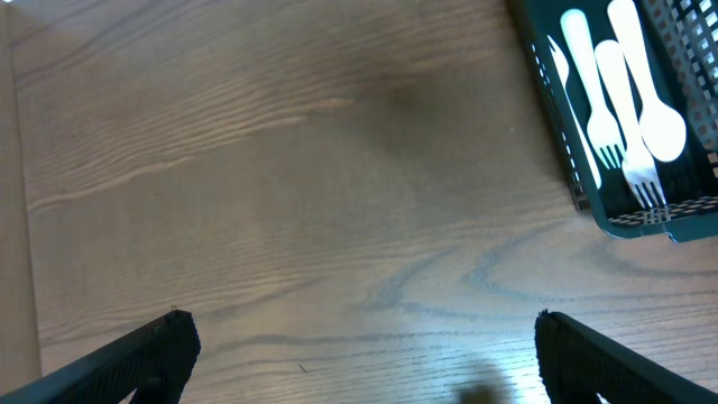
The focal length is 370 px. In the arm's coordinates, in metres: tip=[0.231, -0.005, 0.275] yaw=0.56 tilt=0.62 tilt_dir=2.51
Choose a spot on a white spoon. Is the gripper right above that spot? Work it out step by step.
White spoon: at (662, 121)
Going straight down, the gripper lands at: (431, 266)
Gap right in the image ≈ 0.206 m
Gap up in the image ≈ 0.134 m
Image right, in the arm's axes = (cos(yaw), sin(yaw)) = (cos(0.56), sin(0.56)) = (0.847, 0.531)
Image up, in the arm's axes = (-sin(yaw), cos(yaw)) = (-0.531, 0.847)
Move = gap right * image right + gap up * image up = 0.206 * (0.847, 0.531) + 0.134 * (-0.531, 0.847) = (0.103, 0.223) m
Target = tip + move = (0.231, -0.005) + (0.103, 0.223) = (0.334, 0.218) m
Length of the move = sqrt(0.103^2 + 0.223^2) = 0.246 m
Lined up (within 0.02 m)? 0.246 >= 0.02, so no
